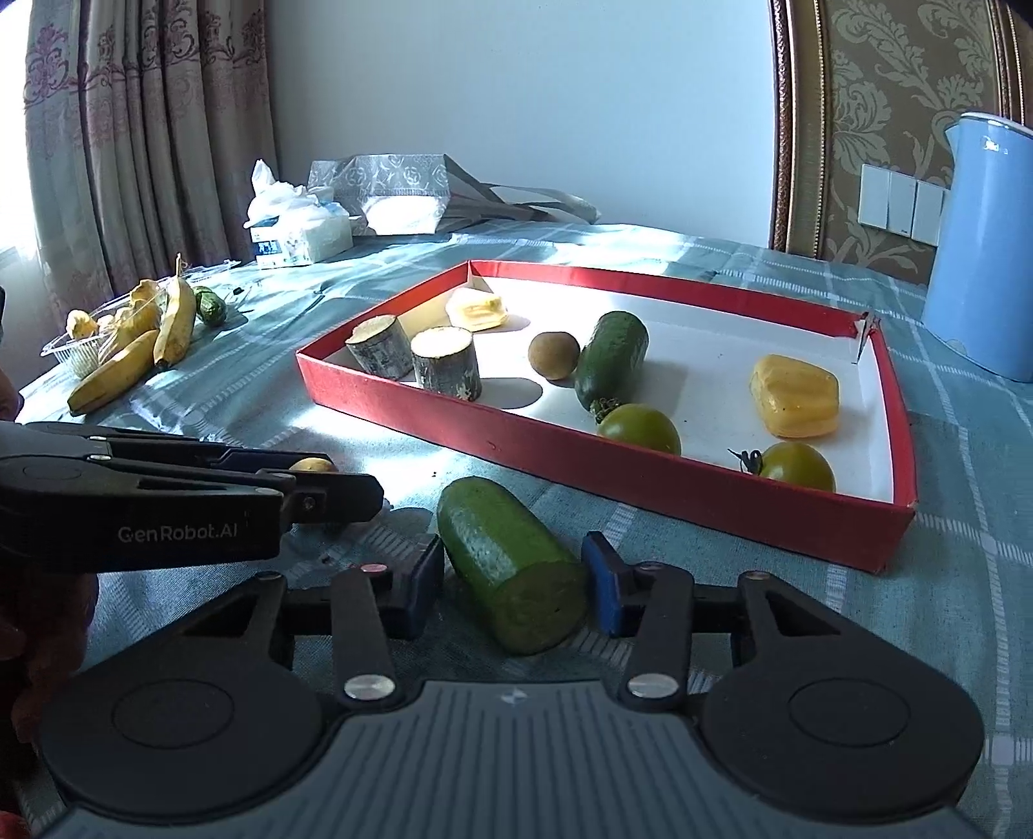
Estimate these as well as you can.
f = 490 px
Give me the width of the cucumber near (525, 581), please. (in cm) 2.6
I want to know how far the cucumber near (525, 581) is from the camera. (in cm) 11.3
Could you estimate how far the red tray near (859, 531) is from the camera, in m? 0.135
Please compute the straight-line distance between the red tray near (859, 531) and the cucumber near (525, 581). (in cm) 12.0
